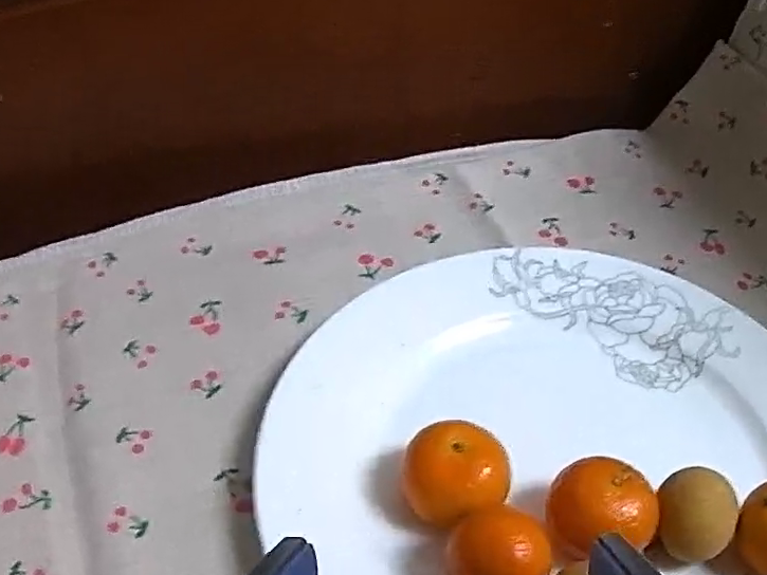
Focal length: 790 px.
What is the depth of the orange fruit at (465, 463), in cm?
22.8
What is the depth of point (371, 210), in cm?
34.3
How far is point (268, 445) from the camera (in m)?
0.24
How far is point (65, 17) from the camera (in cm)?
27.3
